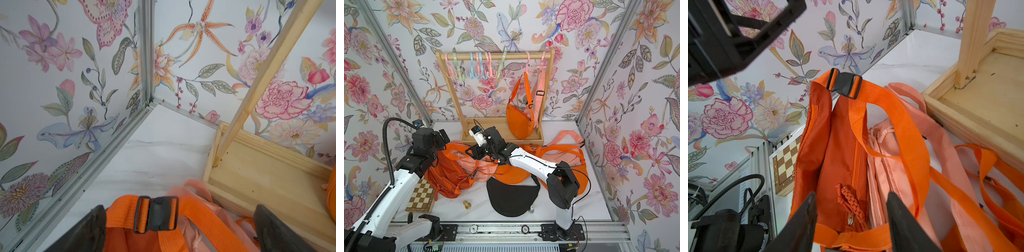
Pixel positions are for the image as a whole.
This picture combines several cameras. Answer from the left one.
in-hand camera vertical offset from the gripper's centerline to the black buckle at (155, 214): down by 10.4 centimetres
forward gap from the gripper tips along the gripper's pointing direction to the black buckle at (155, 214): 7.4 centimetres
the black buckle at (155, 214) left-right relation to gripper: left
